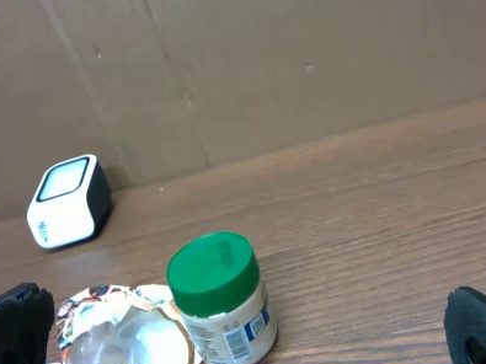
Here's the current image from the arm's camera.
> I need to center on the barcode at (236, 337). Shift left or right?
Left.
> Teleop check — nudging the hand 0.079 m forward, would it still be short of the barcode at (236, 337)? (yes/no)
Yes.
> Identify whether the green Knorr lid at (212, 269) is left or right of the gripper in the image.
Left.
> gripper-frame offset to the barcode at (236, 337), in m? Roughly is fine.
0.01 m left, then 0.16 m down, then 0.13 m forward.
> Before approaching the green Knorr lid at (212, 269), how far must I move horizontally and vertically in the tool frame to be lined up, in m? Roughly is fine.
0.03 m left, then 0.12 m down.
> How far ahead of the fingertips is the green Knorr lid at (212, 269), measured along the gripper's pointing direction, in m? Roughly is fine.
0.15 m.
